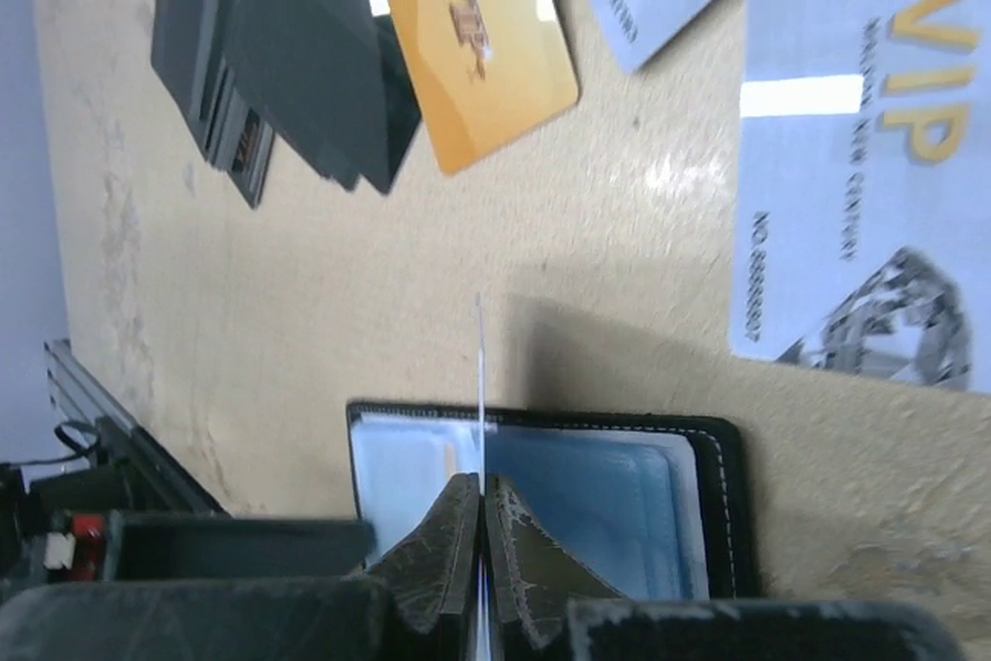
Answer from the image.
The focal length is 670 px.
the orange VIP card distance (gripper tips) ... 11 cm
